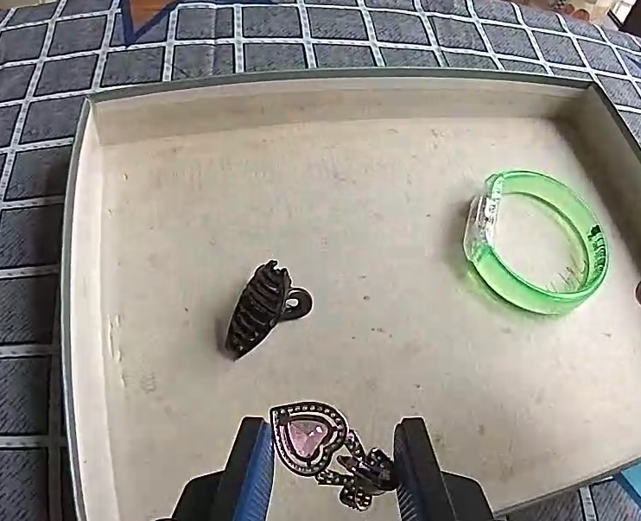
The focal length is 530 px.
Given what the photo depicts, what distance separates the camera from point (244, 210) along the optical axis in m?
0.242

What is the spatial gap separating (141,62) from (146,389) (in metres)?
0.200

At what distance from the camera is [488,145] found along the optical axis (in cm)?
28.4

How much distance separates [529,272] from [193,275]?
0.507 ft

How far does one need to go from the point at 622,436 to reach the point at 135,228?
0.792ft

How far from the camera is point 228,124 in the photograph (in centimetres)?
26.5

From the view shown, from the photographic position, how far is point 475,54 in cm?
33.6

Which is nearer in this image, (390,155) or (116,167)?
(116,167)

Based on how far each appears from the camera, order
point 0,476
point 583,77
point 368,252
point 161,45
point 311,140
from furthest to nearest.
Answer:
1. point 583,77
2. point 161,45
3. point 311,140
4. point 368,252
5. point 0,476

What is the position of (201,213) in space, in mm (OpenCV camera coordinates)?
(-54, -22, 239)

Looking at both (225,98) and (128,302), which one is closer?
(128,302)

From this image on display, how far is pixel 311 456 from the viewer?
0.394ft

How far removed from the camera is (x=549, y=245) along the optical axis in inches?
9.90

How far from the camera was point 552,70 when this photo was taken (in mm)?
343

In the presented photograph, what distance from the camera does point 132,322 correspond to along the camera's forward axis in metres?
0.209

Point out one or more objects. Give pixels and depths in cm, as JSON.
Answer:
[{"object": "tray", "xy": [328, 91], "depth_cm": 26.2}, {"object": "heart clip", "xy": [319, 448], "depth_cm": 12.1}]

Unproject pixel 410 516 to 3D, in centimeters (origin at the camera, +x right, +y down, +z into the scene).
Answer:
(1.6, 4.5, 8.7)

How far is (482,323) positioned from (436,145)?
105 millimetres
